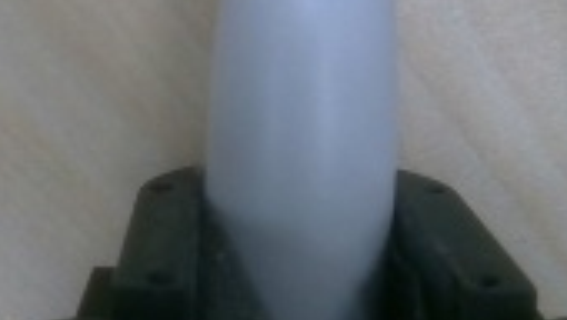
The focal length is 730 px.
Which is nearer to us in this shot, point (x=418, y=68) or point (x=241, y=58)? Reply in plain English.
Point (x=241, y=58), I think.
Looking at this photo, what's the depth of point (x=428, y=61) in mm? Roughly is fine. Reply in plain English.
The camera is 112 millimeters from point (x=428, y=61).
How far does the camera sit from point (x=525, y=208) in mm? Roughly is fine. Reply in plain English.
The camera is 119 millimeters from point (x=525, y=208).
Report the depth value at point (x=455, y=28). In mm, please. Roughly is fine. Reply in plain English.
That's 111 millimeters.
